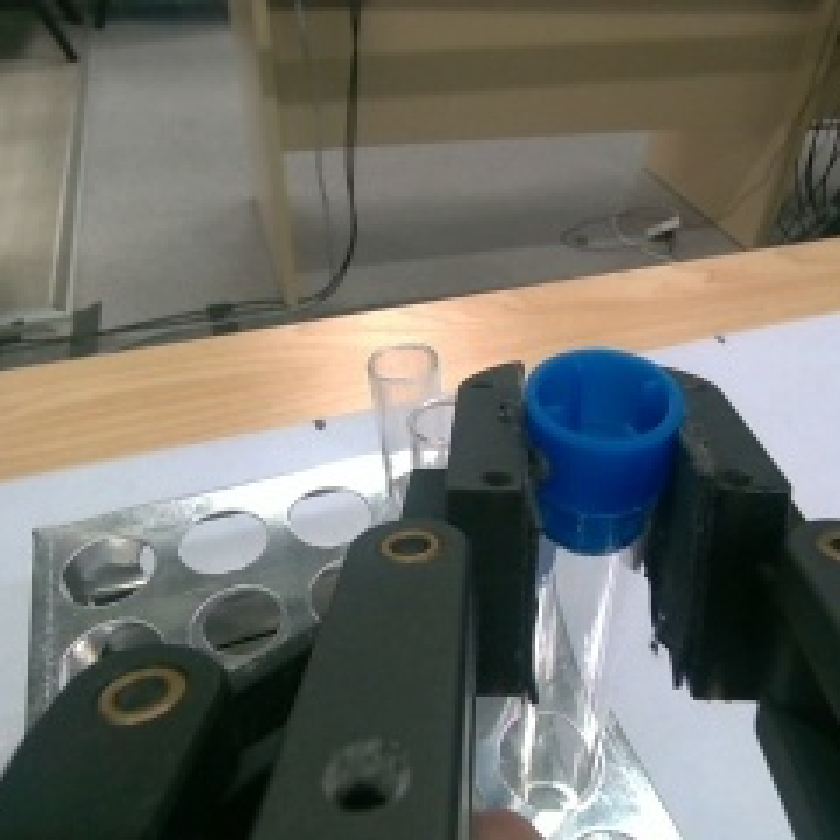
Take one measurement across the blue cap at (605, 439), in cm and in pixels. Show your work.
Actual span ≈ 2.8 cm
Endpoints: (605, 351), (605, 551)
Apparent span = 551 − 351 = 200 px
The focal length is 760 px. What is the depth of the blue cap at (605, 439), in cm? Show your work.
Distance = focal length × actual span / apparent span = 760 × 2.8 / 200 = 10.6 cm
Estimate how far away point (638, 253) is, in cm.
186.0
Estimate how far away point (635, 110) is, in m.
1.603
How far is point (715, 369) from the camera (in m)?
0.362
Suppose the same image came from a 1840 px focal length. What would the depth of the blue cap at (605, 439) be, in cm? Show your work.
Distance = focal length × actual span / apparent span = 1840 × 2.8 / 200 = 25.8 cm
